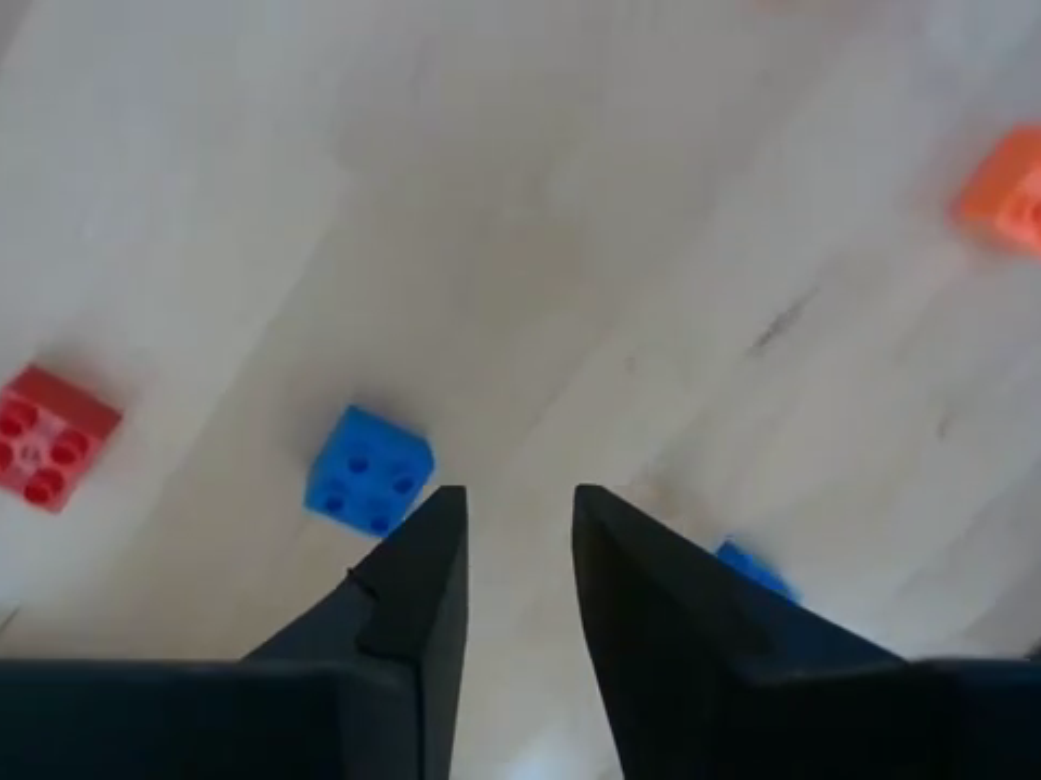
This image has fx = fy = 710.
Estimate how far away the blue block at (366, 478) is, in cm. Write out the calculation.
True size ~ 3.7 cm
Edge pixels: (343, 526), (394, 423)
Size in pixels = sqrt((394 - 343)**2 + (526 - 423)**2) = 115 px
Distance from the camera = focal length * true size / size in pixels = 710 * 3.7 / 115 = 22.8 cm
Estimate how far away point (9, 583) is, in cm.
24.6
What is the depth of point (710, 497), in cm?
27.1
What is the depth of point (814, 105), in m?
0.21
